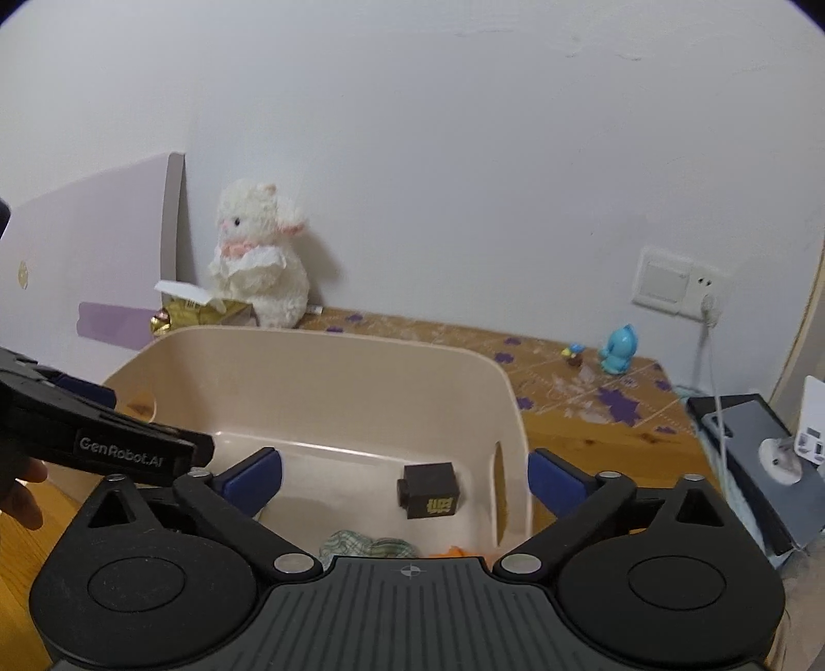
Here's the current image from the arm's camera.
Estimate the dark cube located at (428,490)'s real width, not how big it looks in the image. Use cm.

Around 4.6 centimetres across.

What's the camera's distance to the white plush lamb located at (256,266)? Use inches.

Its depth is about 19.1 inches.

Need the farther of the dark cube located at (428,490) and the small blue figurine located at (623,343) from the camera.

The small blue figurine, by depth.

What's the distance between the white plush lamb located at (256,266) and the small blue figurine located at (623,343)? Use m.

Around 0.512 metres.

